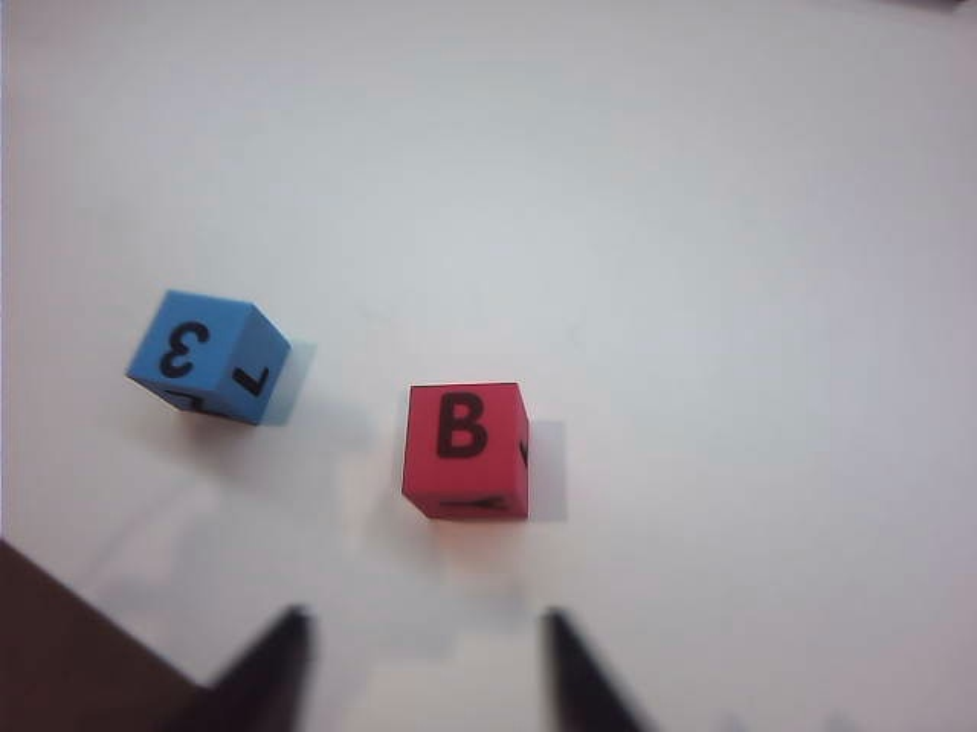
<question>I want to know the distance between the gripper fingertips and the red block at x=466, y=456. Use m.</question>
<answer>0.208</answer>
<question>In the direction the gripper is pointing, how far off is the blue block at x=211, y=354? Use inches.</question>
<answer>9.2</answer>
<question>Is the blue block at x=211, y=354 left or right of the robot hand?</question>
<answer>left</answer>
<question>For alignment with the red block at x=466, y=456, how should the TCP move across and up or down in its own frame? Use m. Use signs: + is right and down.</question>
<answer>(-0.008, 0.112)</answer>
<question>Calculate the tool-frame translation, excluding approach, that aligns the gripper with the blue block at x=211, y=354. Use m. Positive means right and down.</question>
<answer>(-0.138, 0.095)</answer>
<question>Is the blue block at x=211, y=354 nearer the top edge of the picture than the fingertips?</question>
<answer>yes</answer>
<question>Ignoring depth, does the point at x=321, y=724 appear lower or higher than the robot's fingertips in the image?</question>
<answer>lower</answer>
